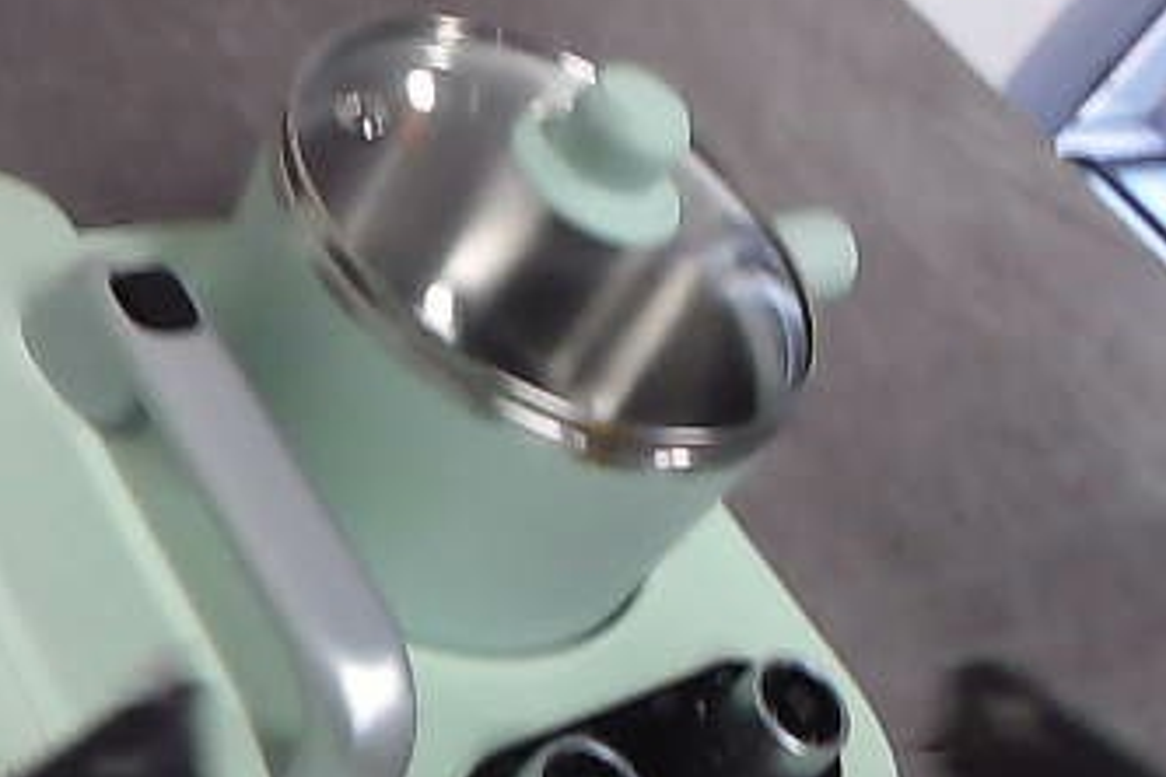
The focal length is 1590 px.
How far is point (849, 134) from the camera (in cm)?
89.7
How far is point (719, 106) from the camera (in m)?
0.84
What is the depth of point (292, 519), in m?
0.32
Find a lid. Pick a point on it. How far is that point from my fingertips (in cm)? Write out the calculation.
Where the fingertips would meet: pixel (592, 719), depth ≈ 12.3 cm
Lid: pixel (509, 204), depth ≈ 38.2 cm
Forward = object depth - fingertip depth = 38.2 - 12.3 = 25.9 cm
Right of the fingertips ≈ -1.8 cm
Down from the fingertips ≈ -6.2 cm
Distance = √(forward² + right² + down²) = √(25.9² + (-1.8)² + (-6.2)²) = 26.7 cm
